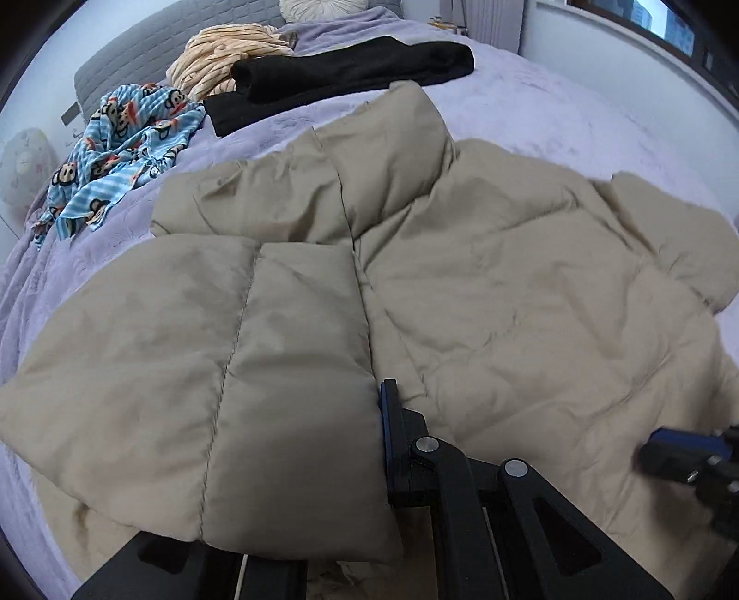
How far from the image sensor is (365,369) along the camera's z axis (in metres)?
0.112

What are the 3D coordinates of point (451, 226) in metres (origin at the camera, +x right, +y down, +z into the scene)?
(0.052, -0.057, 0.174)

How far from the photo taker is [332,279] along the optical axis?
138 millimetres

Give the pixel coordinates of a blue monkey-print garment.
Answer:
[125, 138]

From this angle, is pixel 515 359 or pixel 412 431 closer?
pixel 412 431

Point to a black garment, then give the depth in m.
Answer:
(346, 69), 0.346 m

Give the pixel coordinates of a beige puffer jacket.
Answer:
(508, 299)

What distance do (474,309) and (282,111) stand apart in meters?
0.351

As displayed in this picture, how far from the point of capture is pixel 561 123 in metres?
0.276

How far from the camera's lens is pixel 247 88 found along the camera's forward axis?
1.067 ft

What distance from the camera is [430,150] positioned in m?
0.168

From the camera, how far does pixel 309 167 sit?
164 millimetres

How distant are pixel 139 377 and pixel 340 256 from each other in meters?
0.117

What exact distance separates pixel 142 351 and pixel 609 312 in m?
0.244

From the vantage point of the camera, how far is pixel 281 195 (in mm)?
158

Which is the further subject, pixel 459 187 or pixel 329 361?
pixel 459 187

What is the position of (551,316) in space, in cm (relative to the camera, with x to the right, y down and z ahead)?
(10.3, 0.1, 14.1)

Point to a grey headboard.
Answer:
[121, 59]

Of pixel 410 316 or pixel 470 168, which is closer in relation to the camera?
pixel 410 316

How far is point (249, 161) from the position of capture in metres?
0.172

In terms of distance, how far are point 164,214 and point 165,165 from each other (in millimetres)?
218
